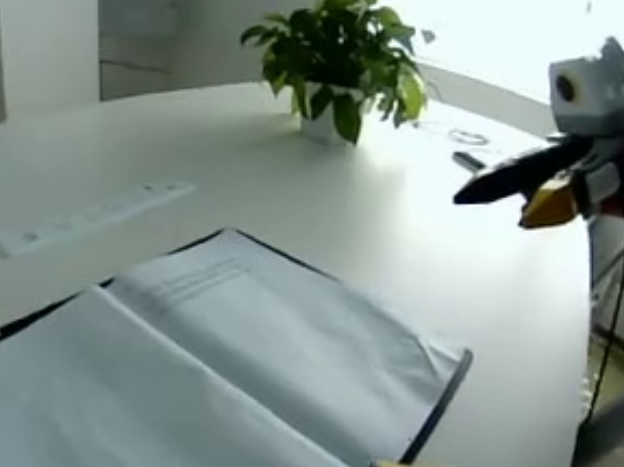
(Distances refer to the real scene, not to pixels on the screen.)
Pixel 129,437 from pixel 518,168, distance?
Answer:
That's roughly 380 millimetres.
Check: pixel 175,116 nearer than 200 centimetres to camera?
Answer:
Yep.
